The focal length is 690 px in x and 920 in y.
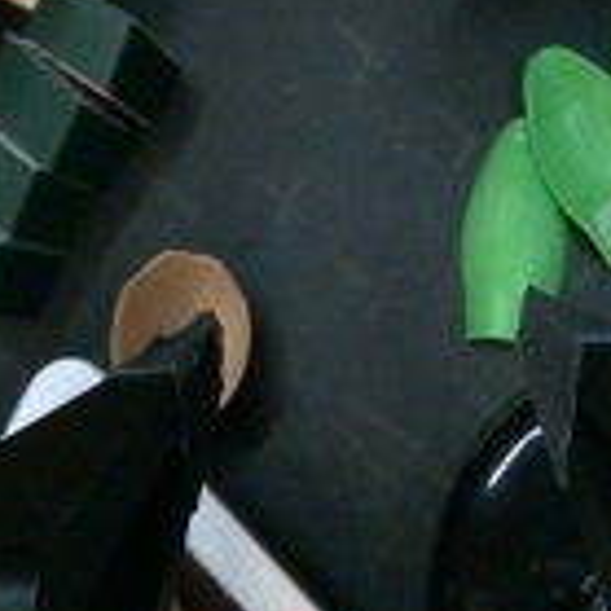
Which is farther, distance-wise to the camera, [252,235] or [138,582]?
[252,235]

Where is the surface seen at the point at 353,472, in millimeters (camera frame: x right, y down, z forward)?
(16, 42, 233)

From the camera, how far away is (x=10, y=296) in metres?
0.250

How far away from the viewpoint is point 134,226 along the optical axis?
0.853 ft

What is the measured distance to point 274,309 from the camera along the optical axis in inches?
9.59

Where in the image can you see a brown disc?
[178,318]

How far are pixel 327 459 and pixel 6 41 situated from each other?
152mm

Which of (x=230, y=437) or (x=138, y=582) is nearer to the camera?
(x=138, y=582)

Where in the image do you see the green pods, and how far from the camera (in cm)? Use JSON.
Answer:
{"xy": [586, 156], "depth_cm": 20.7}

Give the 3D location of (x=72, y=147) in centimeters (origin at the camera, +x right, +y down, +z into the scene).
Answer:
(-8.0, -4.1, 23.8)

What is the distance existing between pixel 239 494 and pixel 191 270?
6.1 centimetres

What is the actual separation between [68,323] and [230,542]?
3.85 inches

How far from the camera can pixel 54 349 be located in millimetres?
265

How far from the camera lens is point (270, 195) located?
0.810ft

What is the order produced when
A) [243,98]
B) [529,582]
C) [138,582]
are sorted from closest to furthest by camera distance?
[138,582] < [529,582] < [243,98]

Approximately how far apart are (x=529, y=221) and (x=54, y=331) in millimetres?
175

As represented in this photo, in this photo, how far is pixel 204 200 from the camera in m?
0.253

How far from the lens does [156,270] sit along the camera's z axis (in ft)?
0.750

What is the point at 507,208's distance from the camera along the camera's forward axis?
21.6cm
